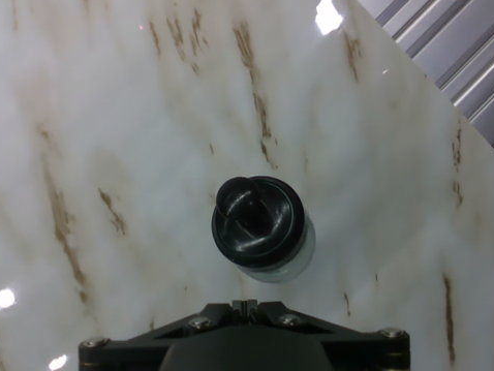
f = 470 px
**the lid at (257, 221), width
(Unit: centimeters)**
It measures about 6.1 cm.

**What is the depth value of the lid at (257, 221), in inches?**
Roughly 11.4 in.

